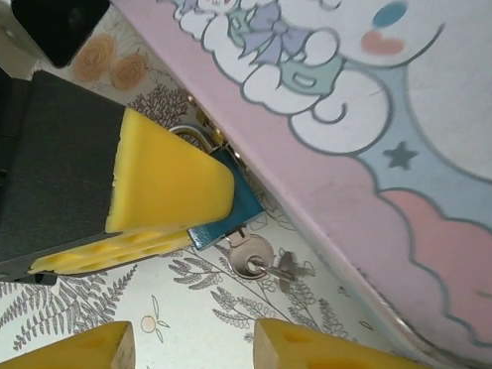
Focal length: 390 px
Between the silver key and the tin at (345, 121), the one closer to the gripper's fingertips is the tin.
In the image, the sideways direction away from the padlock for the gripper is left.
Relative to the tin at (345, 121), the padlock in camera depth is farther.
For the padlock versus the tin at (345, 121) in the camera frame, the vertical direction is down.
